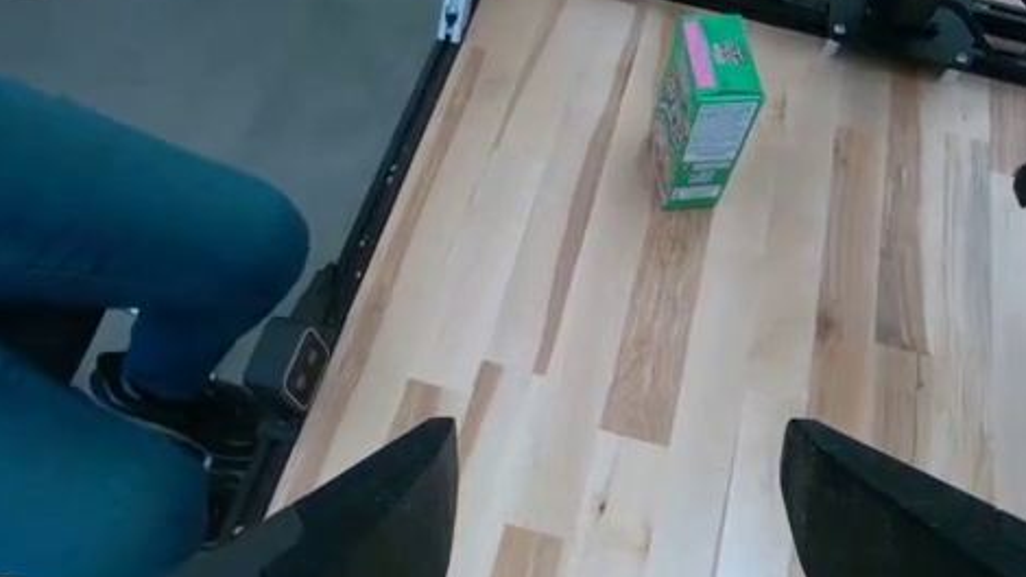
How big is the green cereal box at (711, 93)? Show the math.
Actual size ≈ 13.8 cm
Endpoints: (677, 209), (734, 16)
Size in pixels = √((734 - 677)² + (209 - 16)²) = 201 px
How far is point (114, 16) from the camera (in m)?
1.653
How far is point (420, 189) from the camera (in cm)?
53.7
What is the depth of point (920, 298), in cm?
53.1
